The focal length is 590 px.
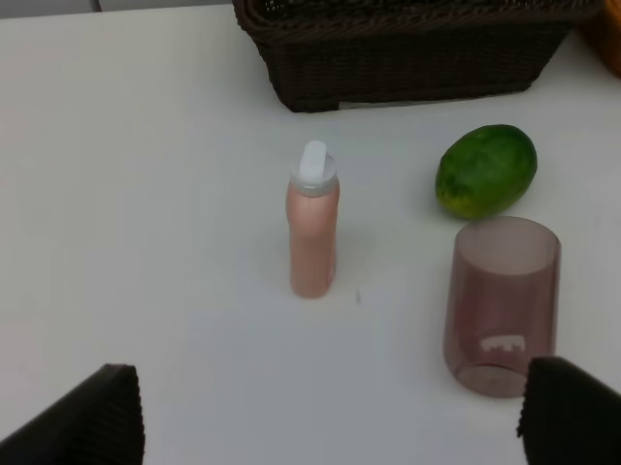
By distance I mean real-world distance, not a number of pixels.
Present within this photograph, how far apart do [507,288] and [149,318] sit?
0.23 metres

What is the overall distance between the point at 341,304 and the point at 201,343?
0.320 feet

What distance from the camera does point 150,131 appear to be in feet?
1.72

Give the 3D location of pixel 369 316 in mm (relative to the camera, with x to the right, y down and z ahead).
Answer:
(41, 60, 401)

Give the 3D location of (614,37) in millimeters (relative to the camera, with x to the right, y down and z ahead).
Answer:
(272, -170, 529)

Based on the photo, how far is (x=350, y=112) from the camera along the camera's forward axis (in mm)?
530

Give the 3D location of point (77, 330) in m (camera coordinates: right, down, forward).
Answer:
(-0.156, 0.069, 0.401)

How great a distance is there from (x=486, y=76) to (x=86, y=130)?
352mm

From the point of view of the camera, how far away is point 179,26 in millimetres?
622

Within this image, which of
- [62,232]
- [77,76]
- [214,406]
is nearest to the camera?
[214,406]

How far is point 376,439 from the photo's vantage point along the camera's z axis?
0.35 meters

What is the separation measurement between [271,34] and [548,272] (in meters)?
0.26

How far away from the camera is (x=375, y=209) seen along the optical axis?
0.46 meters

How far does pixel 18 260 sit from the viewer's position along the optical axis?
1.442 feet

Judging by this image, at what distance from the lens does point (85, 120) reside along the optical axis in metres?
0.54

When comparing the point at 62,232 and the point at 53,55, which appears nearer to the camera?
the point at 62,232

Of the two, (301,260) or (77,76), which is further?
(77,76)

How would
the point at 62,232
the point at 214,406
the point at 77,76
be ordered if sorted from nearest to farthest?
the point at 214,406
the point at 62,232
the point at 77,76

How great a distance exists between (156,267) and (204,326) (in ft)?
0.21

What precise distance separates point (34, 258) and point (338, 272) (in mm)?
225

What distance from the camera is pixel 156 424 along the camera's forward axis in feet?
1.18

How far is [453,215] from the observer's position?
1.486 feet

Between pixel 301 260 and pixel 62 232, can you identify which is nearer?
pixel 301 260
